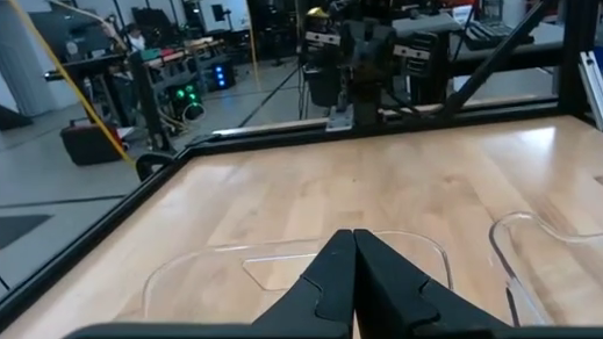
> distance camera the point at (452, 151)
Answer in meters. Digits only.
0.595
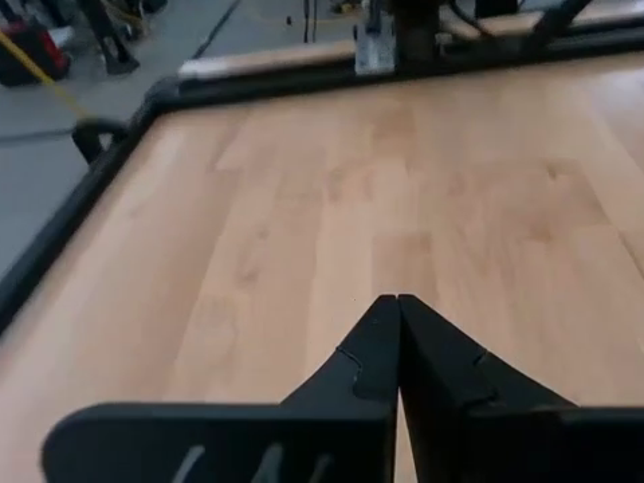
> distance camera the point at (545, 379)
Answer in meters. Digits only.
0.246
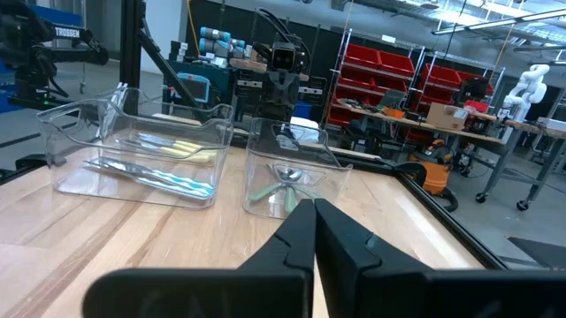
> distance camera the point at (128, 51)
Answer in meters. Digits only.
0.649
